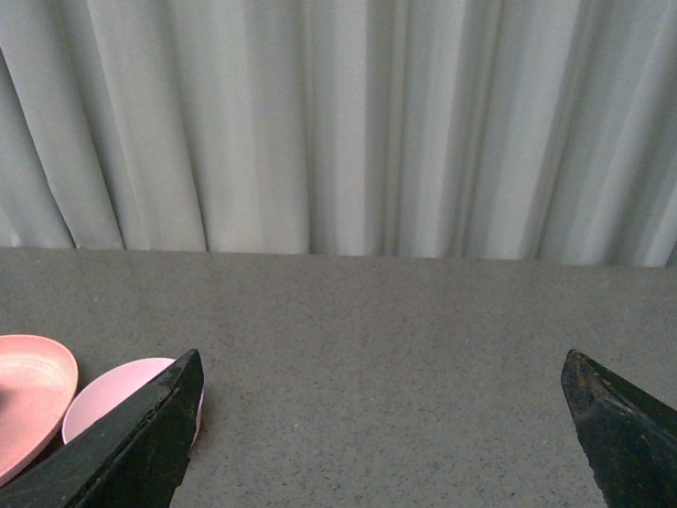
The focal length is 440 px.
Question: How much more depth does pixel (487, 261) have than pixel (176, 411)? I need it in centimetres.
Answer: about 64.0 centimeters

Question: What's the distance between pixel (421, 214) and pixel (85, 313)? I need it in centimetres.
Answer: about 51.8 centimeters

Question: What's the camera's distance to pixel (85, 313)? I need it in centimetres.
Answer: about 59.3 centimeters

